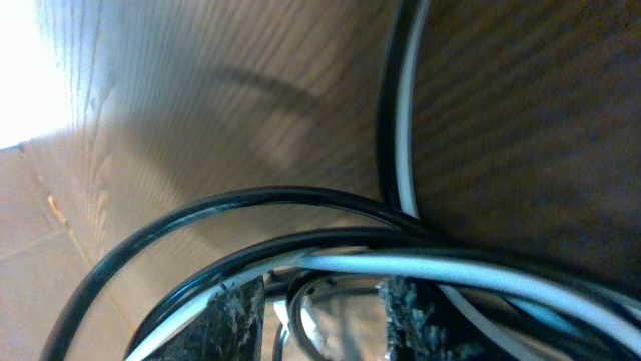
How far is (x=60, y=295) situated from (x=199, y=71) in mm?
763

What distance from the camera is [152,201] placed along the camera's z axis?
0.751 ft

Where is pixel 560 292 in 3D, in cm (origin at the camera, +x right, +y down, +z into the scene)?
(4.8, 2.3, 6.4)

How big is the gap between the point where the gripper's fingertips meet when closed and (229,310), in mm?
31

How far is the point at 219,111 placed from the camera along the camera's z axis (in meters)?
0.127

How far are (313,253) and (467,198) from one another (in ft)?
0.133

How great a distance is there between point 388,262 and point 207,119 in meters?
0.096

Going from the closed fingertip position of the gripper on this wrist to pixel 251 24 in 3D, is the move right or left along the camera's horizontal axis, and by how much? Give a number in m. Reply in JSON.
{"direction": "left", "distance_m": 0.019}

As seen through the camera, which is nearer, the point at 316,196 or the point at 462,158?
the point at 462,158

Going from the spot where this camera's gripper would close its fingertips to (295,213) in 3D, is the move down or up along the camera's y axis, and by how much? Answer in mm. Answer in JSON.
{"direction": "up", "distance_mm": 22}

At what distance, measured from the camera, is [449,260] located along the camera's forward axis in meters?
0.073

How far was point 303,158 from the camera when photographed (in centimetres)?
10.5

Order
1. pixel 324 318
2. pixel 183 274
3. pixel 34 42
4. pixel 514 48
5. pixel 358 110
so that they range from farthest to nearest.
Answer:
pixel 34 42 > pixel 183 274 > pixel 324 318 > pixel 358 110 > pixel 514 48

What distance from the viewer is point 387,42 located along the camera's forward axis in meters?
0.072

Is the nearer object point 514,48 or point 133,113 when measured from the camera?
point 514,48

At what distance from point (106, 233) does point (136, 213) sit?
17.9 cm

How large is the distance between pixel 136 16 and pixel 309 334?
15.8 cm

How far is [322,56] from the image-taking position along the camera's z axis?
0.085 meters

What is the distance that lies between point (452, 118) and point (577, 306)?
4.4 cm

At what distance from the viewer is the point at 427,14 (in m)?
0.064

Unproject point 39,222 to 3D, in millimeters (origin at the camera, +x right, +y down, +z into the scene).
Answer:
(-582, 90, 674)

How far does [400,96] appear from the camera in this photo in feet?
0.245

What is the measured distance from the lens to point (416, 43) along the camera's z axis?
0.068 m

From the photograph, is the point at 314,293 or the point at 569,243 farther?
the point at 314,293

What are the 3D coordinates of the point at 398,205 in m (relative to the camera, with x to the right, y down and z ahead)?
(0.021, 0.007, 0.087)

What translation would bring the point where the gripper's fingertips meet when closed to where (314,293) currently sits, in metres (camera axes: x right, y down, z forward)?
(-0.001, 0.011, 0.037)

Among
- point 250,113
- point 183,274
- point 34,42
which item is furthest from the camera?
point 34,42
